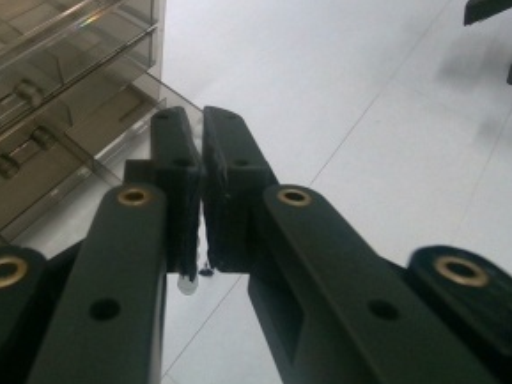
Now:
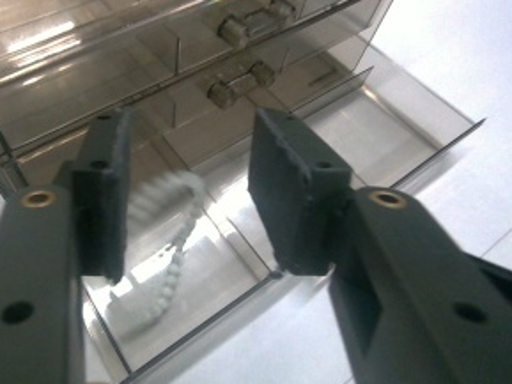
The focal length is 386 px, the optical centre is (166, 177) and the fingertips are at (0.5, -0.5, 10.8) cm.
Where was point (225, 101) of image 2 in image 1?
[8, 172]
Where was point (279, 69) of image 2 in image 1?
[68, 125]
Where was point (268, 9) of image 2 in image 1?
[16, 93]
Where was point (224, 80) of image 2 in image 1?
[5, 152]
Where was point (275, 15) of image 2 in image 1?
[24, 96]
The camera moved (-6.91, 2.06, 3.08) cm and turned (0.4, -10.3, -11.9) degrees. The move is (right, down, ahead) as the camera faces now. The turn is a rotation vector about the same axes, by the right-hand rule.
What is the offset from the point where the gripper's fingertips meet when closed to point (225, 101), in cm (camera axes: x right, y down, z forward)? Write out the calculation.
Same point in image 1: (8, 172)
Lens distortion: small
Without the rotation = (8, 172) rotated by (-0.4, 10.3, 11.9) degrees = (88, 151)
Disparity in x = 88 - 225 = -137 px
Pixels from centre = 88 - 166 = -78 px
Depth = (focal length × move right - pixels from centre × move ahead) / disparity = (386 × (-6.91) - (-78) × 3.08) / (-137) = (-2667.26 - (-240.24)) / (-137) = -2427.02 / (-137) = 17.7 cm
Right of the camera = (x - centre x) × depth / focal length = (225 - 166) × 17.7 / 386 = 2.7 cm
Down from the camera = (y - centre y) × depth / focal length = (101 - 177) × 17.7 / 386 = -3.5 cm
Offset = (right, down, depth) - fingertips = (2.7, -3.5, 17.7) - (0.5, -0.5, 10.8) = (2.2, -3.0, 6.9) cm
Between the fingers? no
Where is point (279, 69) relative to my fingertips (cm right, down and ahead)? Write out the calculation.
Same point in image 1: (68, 125)
Lens distortion: small
Without the rotation = (68, 125) rotated by (-0.4, 10.3, 11.9) degrees = (151, 118)
Disparity in x = 151 - 279 = -128 px
Pixels from centre = 151 - 166 = -15 px
Depth = (focal length × move right - pixels from centre × move ahead) / disparity = (386 × (-6.91) - (-15) × 3.08) / (-128) = (-2667.26 - (-46.2)) / (-128) = -2621.06 / (-128) = 20.5 cm
Right of the camera = (x - centre x) × depth / focal length = (279 - 166) × 20.5 / 386 = 6.0 cm
Down from the camera = (y - centre y) × depth / focal length = (69 - 177) × 20.5 / 386 = -5.7 cm
Offset = (right, down, depth) - fingertips = (6.0, -5.7, 20.5) - (0.5, -0.5, 10.8) = (5.5, -5.2, 9.7) cm
Between the fingers? no
